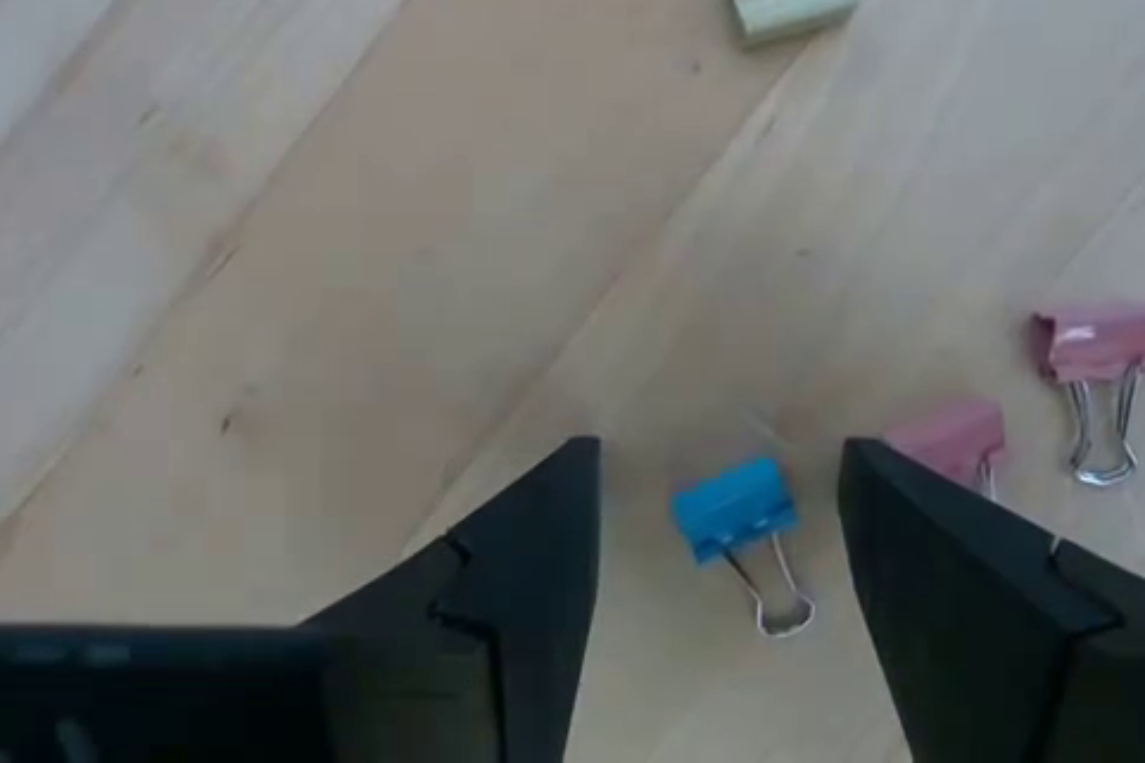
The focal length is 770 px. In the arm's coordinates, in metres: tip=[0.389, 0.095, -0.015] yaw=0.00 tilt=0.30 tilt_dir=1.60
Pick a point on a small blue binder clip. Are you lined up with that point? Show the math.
Small blue binder clip: at (732, 509)
Going straight down, the gripper lands at: (702, 477)
Offset right in the picture ≈ 0.002 m
Offset up in the picture ≈ -0.002 m
Picture right, in the arm's axes = (cos(yaw), sin(yaw)) = (cos(0.00), sin(0.00)) = (1.000, 0.000)
Picture up, in the arm's axes = (-sin(yaw), cos(yaw)) = (0.000, 1.000)
Move = offset right × picture right + offset up × picture up = 0.002 × (1.000, 0.000) + (-0.002) × (0.000, 1.000) = (0.002, -0.002) m
Target = tip + move = (0.389, 0.095) + (0.002, -0.002) = (0.391, 0.093) m
Length of the move = √(0.002² + (-0.002)²) = 0.003 m
Lined up (within 0.02 m)? 0.003 < 0.02, so yes
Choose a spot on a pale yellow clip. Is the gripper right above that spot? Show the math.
Pale yellow clip: at (789, 1)
Going straight down, the gripper lands at: (702, 477)
Offset right in the picture ≈ 0.009 m
Offset up in the picture ≈ 0.061 m
Picture right, in the arm's axes = (cos(yaw), sin(yaw)) = (cos(0.00), sin(0.00)) = (1.000, 0.000)
Picture up, in the arm's axes = (-sin(yaw), cos(yaw)) = (0.000, 1.000)
Move = offset right × picture right + offset up × picture up = 0.009 × (1.000, 0.000) + 0.061 × (0.000, 1.000) = (0.009, 0.061) m
Target = tip + move = (0.389, 0.095) + (0.009, 0.061) = (0.398, 0.156) m
Length of the move = √(0.009² + 0.061²) = 0.062 m
Lined up (within 0.02 m)? 0.062 ≥ 0.02, so no
